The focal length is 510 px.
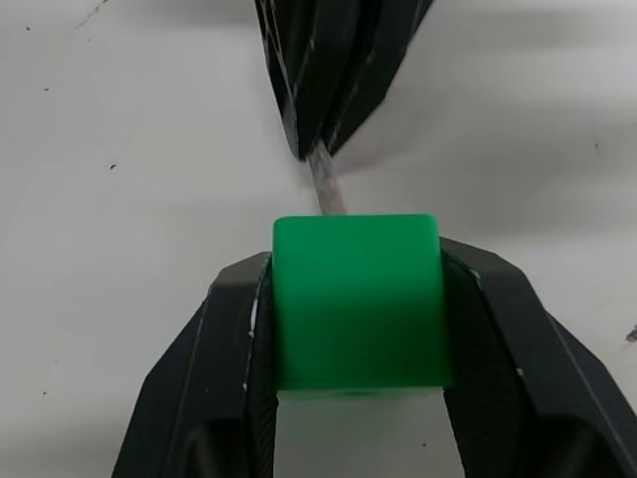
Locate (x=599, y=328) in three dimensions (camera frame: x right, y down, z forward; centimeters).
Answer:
(6.1, 1.9, 11.3)

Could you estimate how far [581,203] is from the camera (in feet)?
0.405

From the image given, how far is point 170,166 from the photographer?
0.394ft

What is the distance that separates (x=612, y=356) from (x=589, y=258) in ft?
0.073

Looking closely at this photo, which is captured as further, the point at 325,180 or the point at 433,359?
the point at 325,180

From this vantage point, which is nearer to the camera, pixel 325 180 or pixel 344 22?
pixel 344 22

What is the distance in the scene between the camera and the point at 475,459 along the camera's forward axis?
7.4 cm

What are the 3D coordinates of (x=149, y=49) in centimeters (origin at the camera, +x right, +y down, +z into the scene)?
(-4.5, -5.0, 13.3)

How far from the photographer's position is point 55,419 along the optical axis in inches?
3.85

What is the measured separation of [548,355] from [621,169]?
8.6 centimetres

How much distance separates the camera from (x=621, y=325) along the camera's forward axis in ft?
0.373

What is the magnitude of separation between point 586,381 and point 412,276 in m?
0.028

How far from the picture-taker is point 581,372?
0.063m

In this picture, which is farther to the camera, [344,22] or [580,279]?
[580,279]

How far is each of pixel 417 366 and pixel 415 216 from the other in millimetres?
24

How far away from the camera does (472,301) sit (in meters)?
0.072

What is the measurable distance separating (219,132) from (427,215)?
0.061 metres

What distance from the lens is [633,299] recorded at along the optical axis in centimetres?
11.6

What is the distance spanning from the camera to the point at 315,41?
0.084 meters

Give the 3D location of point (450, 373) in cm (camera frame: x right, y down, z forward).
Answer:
(2.0, 2.0, 7.7)

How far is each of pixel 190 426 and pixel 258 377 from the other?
0.037 feet
